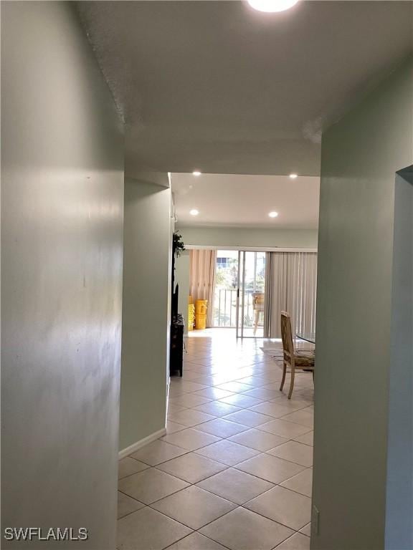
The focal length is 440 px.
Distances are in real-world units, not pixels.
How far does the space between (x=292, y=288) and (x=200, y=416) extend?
5.29 m

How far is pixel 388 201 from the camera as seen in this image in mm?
1559

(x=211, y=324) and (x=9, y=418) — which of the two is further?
(x=211, y=324)

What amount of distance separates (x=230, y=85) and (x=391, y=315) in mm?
1045

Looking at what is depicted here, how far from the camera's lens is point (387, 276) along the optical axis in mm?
1546

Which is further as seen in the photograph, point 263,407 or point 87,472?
point 263,407

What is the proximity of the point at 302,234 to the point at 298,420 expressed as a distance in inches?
217

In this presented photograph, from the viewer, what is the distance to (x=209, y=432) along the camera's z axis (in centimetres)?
414

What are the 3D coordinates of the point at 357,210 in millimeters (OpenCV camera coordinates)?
(637, -274, 1845)

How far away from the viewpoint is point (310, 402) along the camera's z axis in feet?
17.1

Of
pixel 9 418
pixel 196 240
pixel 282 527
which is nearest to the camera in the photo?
pixel 9 418

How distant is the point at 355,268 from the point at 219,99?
91 cm

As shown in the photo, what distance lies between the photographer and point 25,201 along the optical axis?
845mm

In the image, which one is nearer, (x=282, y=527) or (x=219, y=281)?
(x=282, y=527)

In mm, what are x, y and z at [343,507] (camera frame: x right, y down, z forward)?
(604, 1024, 1924)

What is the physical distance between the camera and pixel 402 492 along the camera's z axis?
4.97 ft

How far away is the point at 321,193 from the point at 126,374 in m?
2.20

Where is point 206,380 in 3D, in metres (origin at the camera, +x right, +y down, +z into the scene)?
(0.00, 1.46, 6.04)

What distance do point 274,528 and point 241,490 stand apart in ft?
1.56

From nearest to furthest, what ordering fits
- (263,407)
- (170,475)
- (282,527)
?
1. (282,527)
2. (170,475)
3. (263,407)

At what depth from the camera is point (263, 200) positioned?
6289mm

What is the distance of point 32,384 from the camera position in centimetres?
92

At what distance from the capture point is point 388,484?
4.98 feet
